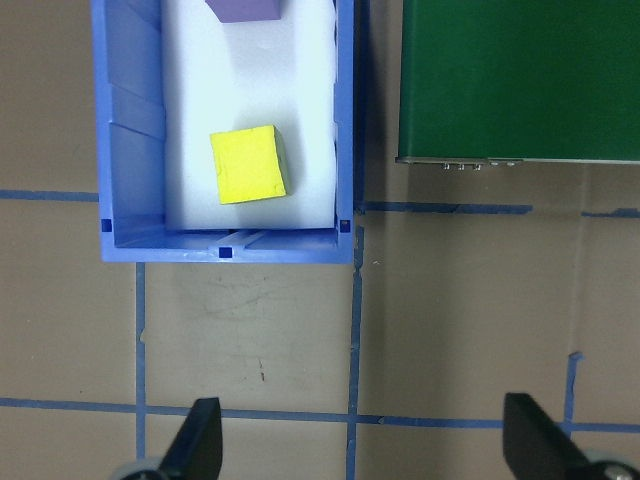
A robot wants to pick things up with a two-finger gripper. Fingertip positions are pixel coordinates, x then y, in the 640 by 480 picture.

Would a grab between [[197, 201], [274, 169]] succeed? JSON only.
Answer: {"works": false, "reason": "finger_hits_object"}

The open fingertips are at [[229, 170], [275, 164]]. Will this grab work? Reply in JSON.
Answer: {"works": false, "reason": "too_narrow"}

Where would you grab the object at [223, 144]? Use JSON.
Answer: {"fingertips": [[211, 173], [293, 161]]}

